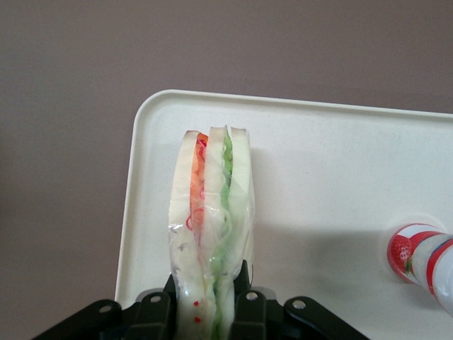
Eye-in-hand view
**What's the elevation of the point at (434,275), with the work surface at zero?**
approximately 2.8 inches

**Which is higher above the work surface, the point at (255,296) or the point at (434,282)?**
the point at (255,296)

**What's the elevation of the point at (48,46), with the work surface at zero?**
approximately 0.0 inches

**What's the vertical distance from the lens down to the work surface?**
approximately 9.7 inches

